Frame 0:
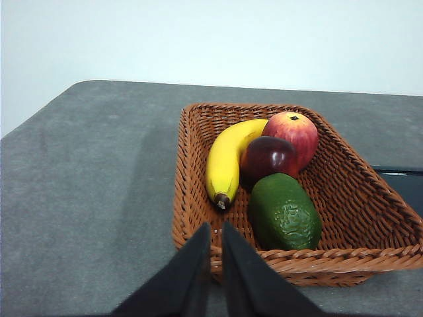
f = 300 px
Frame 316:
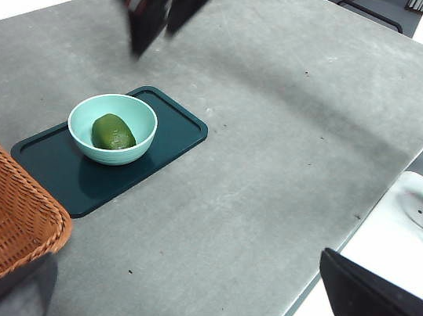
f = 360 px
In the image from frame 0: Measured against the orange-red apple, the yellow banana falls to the left in the image.
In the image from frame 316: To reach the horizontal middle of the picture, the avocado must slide right.
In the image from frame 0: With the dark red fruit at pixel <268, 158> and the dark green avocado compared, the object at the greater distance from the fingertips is the dark red fruit.
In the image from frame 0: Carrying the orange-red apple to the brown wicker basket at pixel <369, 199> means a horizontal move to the right in the frame.
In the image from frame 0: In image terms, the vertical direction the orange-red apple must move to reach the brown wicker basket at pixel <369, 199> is down.
